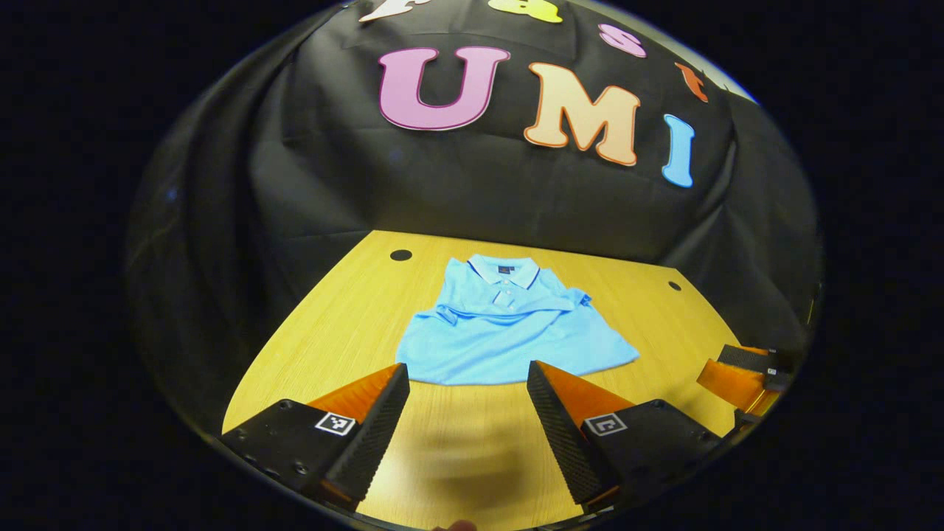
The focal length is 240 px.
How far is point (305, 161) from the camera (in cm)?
45.7
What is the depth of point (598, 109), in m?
0.385
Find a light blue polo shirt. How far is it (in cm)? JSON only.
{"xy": [506, 319], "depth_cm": 37.8}
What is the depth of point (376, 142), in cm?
46.7
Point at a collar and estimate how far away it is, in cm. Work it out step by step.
Position in the image: (483, 264)
Endpoints: (473, 269), (537, 274)
Span in pixels = sqrt((537 - 473)**2 + (274 - 269)**2) = 64 px
Real span ~ 14.5 cm
Depth = focal length * real span / span in pixels = 240 * 14.5 / 64 = 54.4 cm
